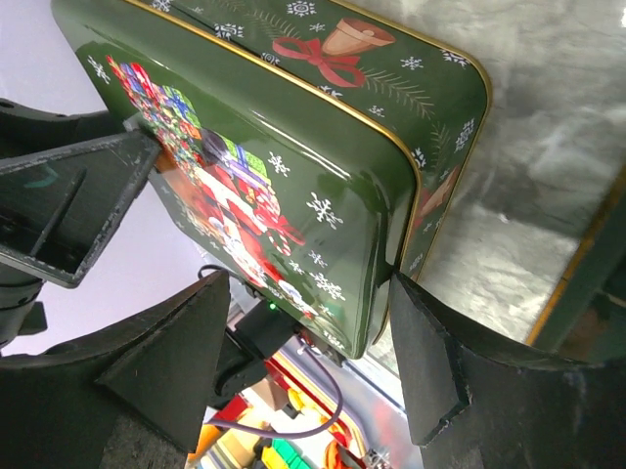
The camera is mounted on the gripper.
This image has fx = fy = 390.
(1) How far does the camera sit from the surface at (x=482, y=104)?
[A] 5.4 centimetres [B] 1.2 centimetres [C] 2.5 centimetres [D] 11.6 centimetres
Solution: D
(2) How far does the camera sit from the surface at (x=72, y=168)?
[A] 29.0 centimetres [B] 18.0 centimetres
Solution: B
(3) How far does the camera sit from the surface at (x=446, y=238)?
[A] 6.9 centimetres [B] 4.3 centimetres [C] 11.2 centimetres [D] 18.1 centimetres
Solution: D
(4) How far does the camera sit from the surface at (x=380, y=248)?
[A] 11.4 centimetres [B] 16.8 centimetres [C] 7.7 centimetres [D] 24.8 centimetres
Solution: A
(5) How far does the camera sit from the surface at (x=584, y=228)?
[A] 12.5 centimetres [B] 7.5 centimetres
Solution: A
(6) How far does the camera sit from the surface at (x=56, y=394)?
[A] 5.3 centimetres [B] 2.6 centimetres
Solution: A
